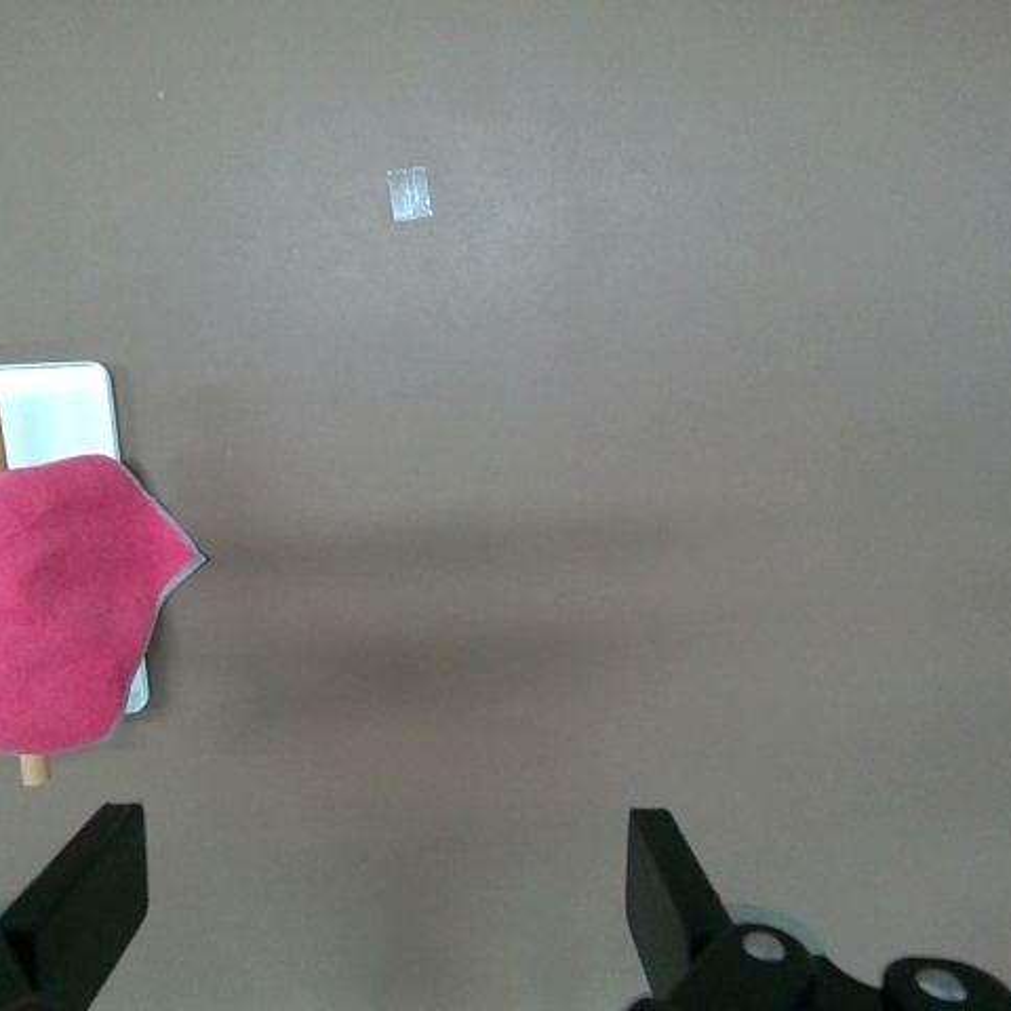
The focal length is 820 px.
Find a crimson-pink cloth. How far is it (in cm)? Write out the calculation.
Location: (17, 584)
Edge pixels: (15, 470), (62, 748)
Apparent span = √((62 − 15)² + (748 − 470)²) = 282 px
Physical span ≈ 16.1 cm
Depth = focal length × physical span / apparent span = 820 × 16.1 / 282 = 46.8 cm
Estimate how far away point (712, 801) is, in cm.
57.9
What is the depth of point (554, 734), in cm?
56.9
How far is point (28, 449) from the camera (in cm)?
52.8
